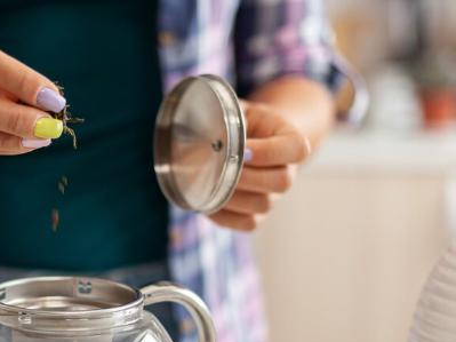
Tell me the distance from the viewpoint to the metal teapot lid near (199, 143). A rough figure will do. Reply in plain English. The z-distance from the camera to the metal teapot lid near (199, 143) is 110 cm.
Actual length of the metal teapot lid near (199, 143), please. A rough figure will do. Reply in plain English. End to end, the metal teapot lid near (199, 143) spans about 9 cm.
